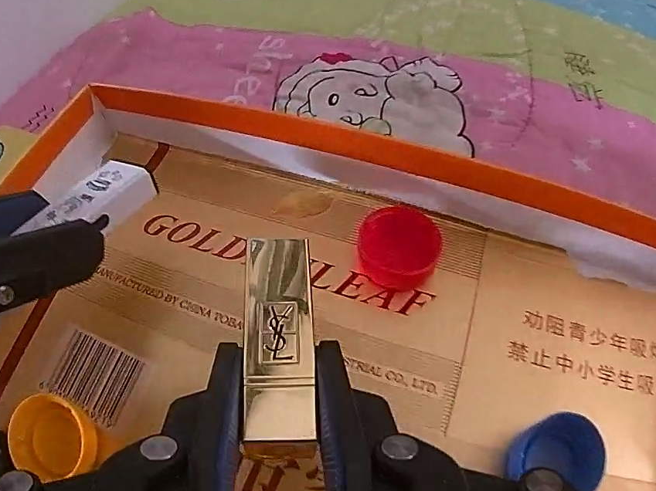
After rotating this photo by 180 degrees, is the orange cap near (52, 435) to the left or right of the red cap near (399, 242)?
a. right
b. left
a
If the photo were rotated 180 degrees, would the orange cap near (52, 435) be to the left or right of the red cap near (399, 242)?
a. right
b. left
a
